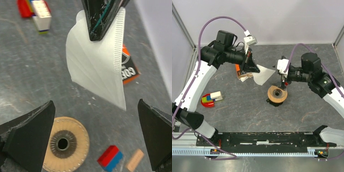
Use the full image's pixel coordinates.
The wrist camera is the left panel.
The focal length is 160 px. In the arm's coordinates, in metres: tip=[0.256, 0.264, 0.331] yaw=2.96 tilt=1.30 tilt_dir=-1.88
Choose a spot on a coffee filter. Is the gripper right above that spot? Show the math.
Coffee filter: at (97, 68)
Going straight down, the gripper lands at: (49, 133)
Offset right in the picture ≈ 0.004 m
Offset up in the picture ≈ 0.042 m
Picture right, in the arm's axes = (cos(yaw), sin(yaw)) = (cos(2.96), sin(2.96)) = (-0.984, 0.181)
Picture up, in the arm's axes = (-sin(yaw), cos(yaw)) = (-0.181, -0.984)
Move = offset right × picture right + offset up × picture up = 0.004 × (-0.984, 0.181) + 0.042 × (-0.181, -0.984) = (-0.012, -0.041) m
New position = tip + move = (0.256, 0.264) + (-0.012, -0.041) = (0.244, 0.223) m
Distance to move = √((-0.012)² + (-0.041)²) = 0.043 m
Lined up (within 0.02 m)? 0.043 ≥ 0.02, so no
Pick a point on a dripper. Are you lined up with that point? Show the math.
Dripper: at (62, 143)
Going straight down, the gripper lands at: (49, 133)
Offset right in the picture ≈ 0.023 m
Offset up in the picture ≈ -0.029 m
Picture right, in the arm's axes = (cos(yaw), sin(yaw)) = (cos(2.96), sin(2.96)) = (-0.984, 0.181)
Picture up, in the arm's axes = (-sin(yaw), cos(yaw)) = (-0.181, -0.984)
Move = offset right × picture right + offset up × picture up = 0.023 × (-0.984, 0.181) + (-0.029) × (-0.181, -0.984) = (-0.017, 0.033) m
New position = tip + move = (0.256, 0.264) + (-0.017, 0.033) = (0.239, 0.297) m
Distance to move = √((-0.017)² + 0.033²) = 0.037 m
Lined up (within 0.02 m)? 0.037 ≥ 0.02, so no
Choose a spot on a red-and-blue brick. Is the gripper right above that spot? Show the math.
Red-and-blue brick: at (109, 157)
Going straight down, the gripper lands at: (49, 133)
Offset right in the picture ≈ 0.167 m
Offset up in the picture ≈ -0.064 m
Picture right, in the arm's axes = (cos(yaw), sin(yaw)) = (cos(2.96), sin(2.96)) = (-0.984, 0.181)
Picture up, in the arm's axes = (-sin(yaw), cos(yaw)) = (-0.181, -0.984)
Move = offset right × picture right + offset up × picture up = 0.167 × (-0.984, 0.181) + (-0.064) × (-0.181, -0.984) = (-0.153, 0.093) m
New position = tip + move = (0.256, 0.264) + (-0.153, 0.093) = (0.103, 0.357) m
Distance to move = √((-0.153)² + 0.093²) = 0.179 m
Lined up (within 0.02 m)? 0.179 ≥ 0.02, so no
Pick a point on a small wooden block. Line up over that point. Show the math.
Small wooden block: at (134, 160)
Going straight down, the gripper lands at: (49, 133)
Offset right in the picture ≈ 0.267 m
Offset up in the picture ≈ -0.073 m
Picture right, in the arm's axes = (cos(yaw), sin(yaw)) = (cos(2.96), sin(2.96)) = (-0.984, 0.181)
Picture up, in the arm's axes = (-sin(yaw), cos(yaw)) = (-0.181, -0.984)
Move = offset right × picture right + offset up × picture up = 0.267 × (-0.984, 0.181) + (-0.073) × (-0.181, -0.984) = (-0.250, 0.120) m
New position = tip + move = (0.256, 0.264) + (-0.250, 0.120) = (0.006, 0.384) m
Distance to move = √((-0.250)² + 0.120²) = 0.277 m
Already lined up (within 0.02 m)? 0.277 ≥ 0.02, so no
